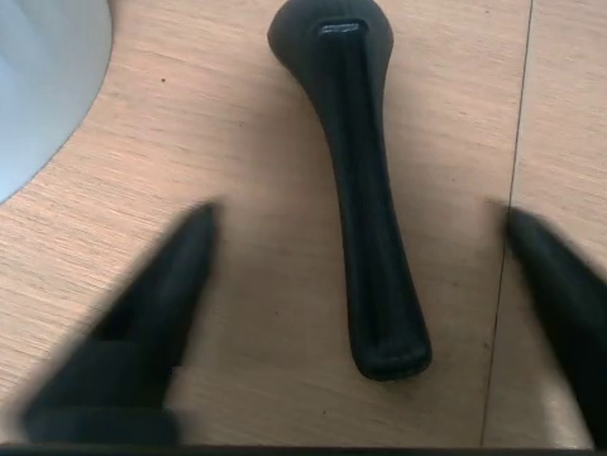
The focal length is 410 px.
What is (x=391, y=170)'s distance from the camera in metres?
0.145

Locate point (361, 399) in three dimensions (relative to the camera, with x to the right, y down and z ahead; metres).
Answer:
(0.018, 0.052, 0.125)

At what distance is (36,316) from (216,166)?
7.5 cm

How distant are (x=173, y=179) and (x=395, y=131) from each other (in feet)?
0.270

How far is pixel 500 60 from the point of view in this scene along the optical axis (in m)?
0.154

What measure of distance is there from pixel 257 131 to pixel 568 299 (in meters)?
0.113

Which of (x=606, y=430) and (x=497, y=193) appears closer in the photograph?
(x=606, y=430)

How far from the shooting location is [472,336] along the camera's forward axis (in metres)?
0.128

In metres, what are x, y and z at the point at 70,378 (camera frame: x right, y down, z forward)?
(-0.038, 0.025, 0.071)

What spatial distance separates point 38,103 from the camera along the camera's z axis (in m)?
0.144

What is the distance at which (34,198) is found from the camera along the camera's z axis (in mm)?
153

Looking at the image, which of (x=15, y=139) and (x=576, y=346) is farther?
(x=15, y=139)

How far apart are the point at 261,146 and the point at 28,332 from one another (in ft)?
0.313

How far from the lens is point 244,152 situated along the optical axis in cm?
15.2

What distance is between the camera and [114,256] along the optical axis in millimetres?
145

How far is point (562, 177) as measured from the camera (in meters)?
0.141

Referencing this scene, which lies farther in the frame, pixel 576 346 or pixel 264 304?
pixel 264 304
